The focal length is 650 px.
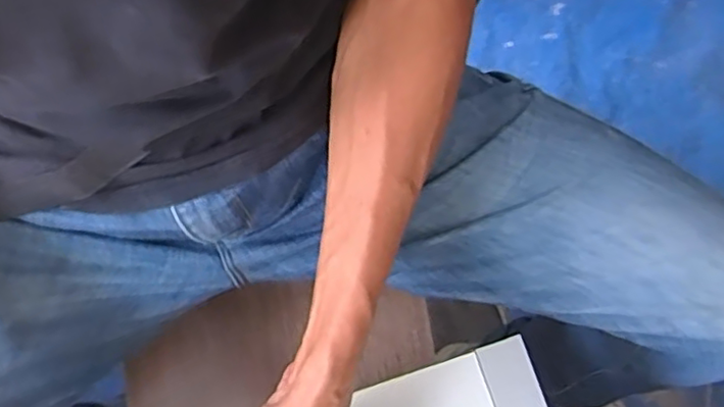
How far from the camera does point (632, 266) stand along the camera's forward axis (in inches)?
18.18

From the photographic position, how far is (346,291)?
0.364 m

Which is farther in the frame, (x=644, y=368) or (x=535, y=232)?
(x=644, y=368)

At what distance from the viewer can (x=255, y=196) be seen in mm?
395

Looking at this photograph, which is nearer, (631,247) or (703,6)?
(631,247)

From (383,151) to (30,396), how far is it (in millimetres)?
325

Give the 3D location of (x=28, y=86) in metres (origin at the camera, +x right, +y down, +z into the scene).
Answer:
(-0.148, -0.051, 0.291)

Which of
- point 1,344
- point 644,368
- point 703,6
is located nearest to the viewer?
point 1,344

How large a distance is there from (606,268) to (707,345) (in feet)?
0.389

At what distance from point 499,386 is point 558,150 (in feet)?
0.568

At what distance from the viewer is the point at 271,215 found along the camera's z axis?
42.5 cm

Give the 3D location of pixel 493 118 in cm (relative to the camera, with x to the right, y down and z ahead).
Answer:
(8.9, -5.7, 44.3)

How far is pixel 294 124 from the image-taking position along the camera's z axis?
386 mm

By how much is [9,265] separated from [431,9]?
322mm

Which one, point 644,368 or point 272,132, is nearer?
point 272,132

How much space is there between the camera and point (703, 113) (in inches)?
41.95

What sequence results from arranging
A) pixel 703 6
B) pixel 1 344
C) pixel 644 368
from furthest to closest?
pixel 703 6 > pixel 644 368 > pixel 1 344

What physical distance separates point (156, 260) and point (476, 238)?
0.220 m

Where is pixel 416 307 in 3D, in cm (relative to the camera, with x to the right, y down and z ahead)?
(4.4, 8.6, 52.4)

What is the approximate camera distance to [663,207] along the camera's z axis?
457mm

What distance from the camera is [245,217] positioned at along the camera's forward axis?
40.3 centimetres

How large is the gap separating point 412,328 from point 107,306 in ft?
0.760

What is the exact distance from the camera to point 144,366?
50.6 centimetres
